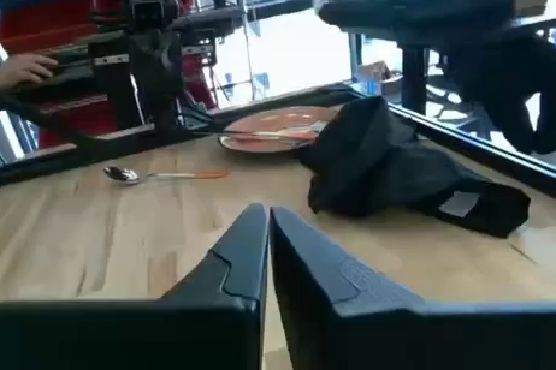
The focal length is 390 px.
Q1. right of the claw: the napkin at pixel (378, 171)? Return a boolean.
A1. True

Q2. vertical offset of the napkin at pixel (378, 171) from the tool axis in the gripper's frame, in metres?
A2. Shift 0.101 m down.

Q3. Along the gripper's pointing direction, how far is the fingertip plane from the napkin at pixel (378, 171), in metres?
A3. It's 0.276 m.

